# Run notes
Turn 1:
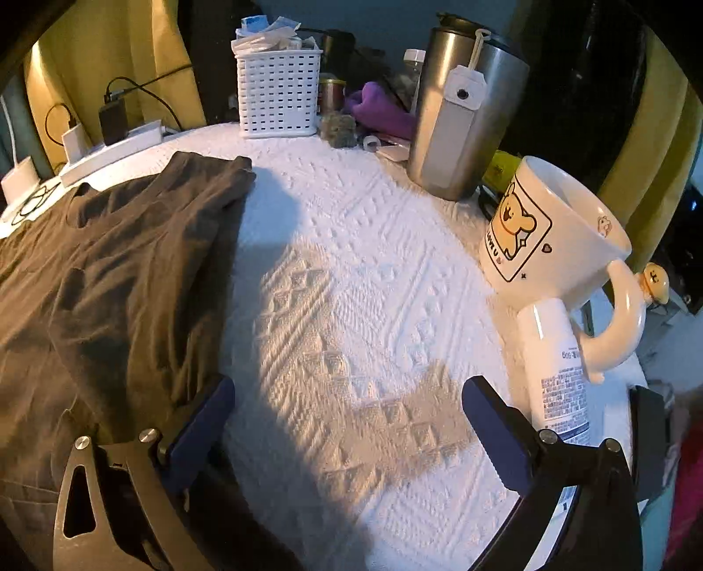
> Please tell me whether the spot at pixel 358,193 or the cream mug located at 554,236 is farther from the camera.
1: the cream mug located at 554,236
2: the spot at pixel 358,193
2
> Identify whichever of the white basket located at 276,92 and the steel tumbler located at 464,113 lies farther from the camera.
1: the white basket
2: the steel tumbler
1
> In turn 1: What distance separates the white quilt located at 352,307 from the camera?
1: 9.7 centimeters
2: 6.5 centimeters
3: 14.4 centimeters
3
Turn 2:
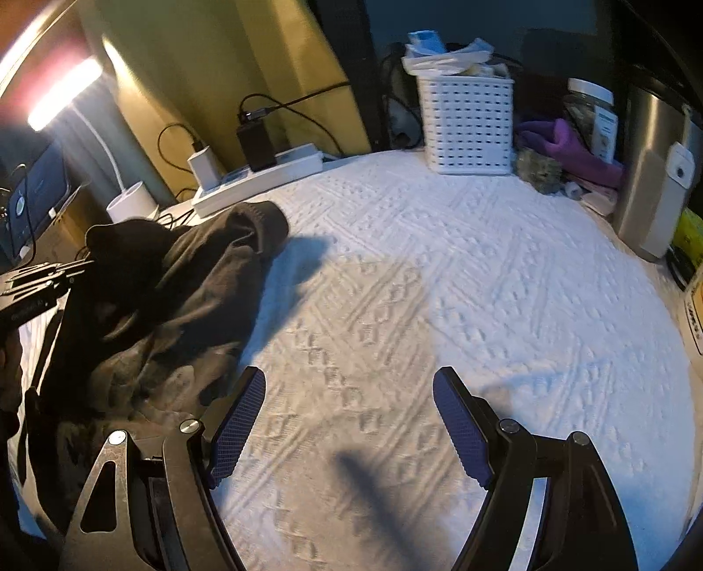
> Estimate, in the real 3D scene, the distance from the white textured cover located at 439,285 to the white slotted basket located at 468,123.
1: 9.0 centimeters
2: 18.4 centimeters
2
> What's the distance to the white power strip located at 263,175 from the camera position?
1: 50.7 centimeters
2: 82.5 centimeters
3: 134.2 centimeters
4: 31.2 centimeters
4
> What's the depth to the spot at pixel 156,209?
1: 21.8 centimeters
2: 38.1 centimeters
2
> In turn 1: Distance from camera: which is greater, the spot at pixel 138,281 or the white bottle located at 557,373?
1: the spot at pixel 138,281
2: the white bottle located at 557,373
1
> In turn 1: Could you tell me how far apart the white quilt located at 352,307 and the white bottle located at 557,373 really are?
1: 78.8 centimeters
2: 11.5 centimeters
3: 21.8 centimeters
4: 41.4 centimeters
2
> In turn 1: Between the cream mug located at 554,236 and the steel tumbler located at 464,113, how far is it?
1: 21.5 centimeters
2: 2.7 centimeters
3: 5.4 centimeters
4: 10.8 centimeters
4
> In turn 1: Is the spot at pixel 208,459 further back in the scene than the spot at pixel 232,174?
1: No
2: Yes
1
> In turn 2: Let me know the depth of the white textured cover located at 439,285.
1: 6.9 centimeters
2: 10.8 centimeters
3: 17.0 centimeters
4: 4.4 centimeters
3
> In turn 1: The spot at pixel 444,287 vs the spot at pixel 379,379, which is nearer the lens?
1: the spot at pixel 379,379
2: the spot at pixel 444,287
1
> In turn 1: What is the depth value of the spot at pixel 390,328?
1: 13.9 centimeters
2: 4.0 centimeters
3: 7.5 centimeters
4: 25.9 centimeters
1
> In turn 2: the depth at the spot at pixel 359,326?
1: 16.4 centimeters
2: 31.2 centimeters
1
